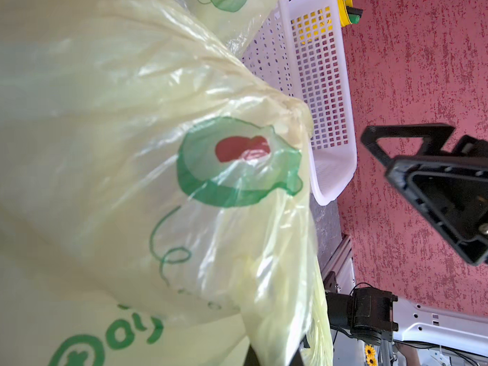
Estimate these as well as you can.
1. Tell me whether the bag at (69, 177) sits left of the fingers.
yes
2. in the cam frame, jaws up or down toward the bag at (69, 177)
up
